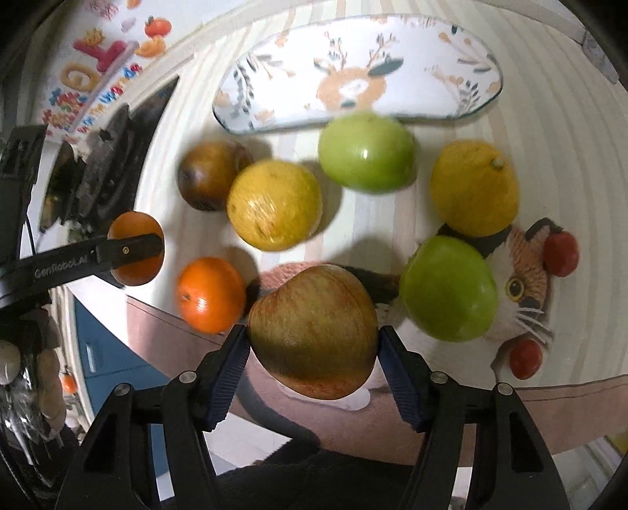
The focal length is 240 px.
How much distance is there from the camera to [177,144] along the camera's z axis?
0.26 metres

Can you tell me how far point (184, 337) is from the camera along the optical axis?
0.23 m

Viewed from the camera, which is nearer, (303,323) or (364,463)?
(303,323)

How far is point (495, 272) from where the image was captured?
130 mm

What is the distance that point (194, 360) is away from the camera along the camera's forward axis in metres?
0.23

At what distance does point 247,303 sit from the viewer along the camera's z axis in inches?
7.92

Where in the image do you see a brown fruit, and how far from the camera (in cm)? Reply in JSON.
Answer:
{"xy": [208, 175], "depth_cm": 15.6}

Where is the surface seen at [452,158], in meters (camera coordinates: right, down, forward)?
(0.073, -0.057, 0.103)

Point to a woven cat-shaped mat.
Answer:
[522, 283]

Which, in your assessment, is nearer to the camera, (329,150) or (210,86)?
(329,150)

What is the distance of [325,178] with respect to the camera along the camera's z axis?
180mm

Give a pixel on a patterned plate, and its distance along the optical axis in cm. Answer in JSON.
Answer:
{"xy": [353, 75], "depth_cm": 16.7}

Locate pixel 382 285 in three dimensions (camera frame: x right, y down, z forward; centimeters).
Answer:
(4.8, 1.2, 16.0)

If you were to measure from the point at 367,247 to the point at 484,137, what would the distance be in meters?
0.13

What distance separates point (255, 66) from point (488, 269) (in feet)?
0.98

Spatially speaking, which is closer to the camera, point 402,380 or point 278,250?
point 402,380

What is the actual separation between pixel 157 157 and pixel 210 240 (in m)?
0.20

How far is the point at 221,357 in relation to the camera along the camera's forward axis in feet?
0.27

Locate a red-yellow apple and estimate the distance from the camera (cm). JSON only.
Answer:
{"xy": [312, 332], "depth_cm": 9.3}

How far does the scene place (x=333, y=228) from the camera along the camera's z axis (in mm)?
176

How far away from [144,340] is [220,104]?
0.32 metres
